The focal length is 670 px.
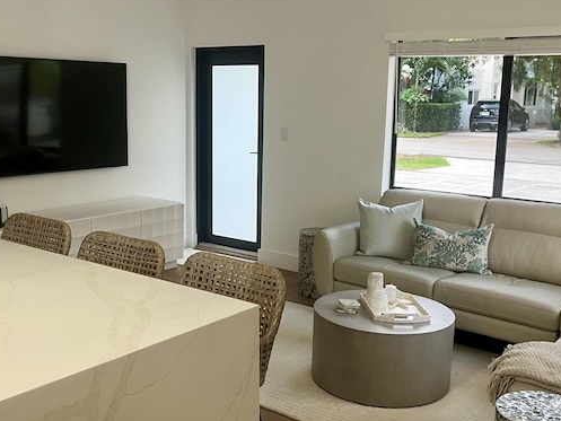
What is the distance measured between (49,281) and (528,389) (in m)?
2.00

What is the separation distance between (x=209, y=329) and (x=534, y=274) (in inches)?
130

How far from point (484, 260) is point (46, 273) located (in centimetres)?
319

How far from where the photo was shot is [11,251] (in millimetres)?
2436

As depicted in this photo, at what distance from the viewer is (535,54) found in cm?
475

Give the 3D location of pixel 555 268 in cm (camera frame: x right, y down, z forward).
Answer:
(176, 37, 435)

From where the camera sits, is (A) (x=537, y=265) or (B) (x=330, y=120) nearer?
(A) (x=537, y=265)

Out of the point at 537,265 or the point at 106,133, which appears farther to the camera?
the point at 106,133

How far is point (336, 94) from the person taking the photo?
5.66m

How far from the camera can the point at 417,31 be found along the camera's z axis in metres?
5.16

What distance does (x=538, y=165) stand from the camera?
16.1ft

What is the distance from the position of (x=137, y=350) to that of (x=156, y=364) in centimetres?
8

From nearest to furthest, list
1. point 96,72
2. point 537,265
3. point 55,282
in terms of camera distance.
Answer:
point 55,282
point 537,265
point 96,72

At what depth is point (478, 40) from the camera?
495 cm

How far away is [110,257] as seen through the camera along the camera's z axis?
2620 mm

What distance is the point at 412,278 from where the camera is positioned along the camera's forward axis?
4.39m

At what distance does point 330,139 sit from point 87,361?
14.9 ft

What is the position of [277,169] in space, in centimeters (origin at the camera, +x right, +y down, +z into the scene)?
(-3, -37, 614)

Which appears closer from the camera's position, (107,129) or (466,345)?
(466,345)

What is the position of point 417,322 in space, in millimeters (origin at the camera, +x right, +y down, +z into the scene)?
(714, 585, 3533)

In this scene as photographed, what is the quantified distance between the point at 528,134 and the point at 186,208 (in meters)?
3.40

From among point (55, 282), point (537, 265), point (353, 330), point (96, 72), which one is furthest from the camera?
point (96, 72)

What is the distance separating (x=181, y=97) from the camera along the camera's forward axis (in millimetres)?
6593
